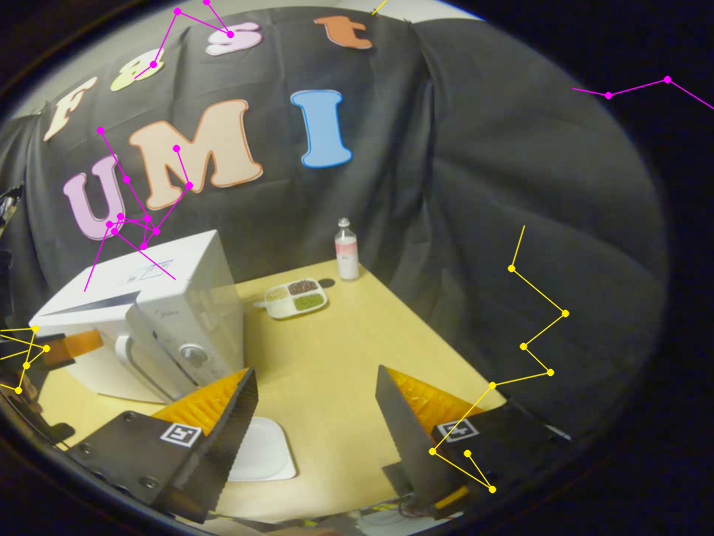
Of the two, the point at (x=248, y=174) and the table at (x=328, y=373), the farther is the point at (x=248, y=174).
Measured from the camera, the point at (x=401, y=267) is 0.920m away.
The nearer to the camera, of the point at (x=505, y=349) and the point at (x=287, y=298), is the point at (x=287, y=298).
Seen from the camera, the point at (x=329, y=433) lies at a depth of 0.266m.
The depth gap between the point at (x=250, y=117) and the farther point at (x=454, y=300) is 0.398m.
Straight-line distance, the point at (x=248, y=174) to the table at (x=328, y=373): 0.594m.
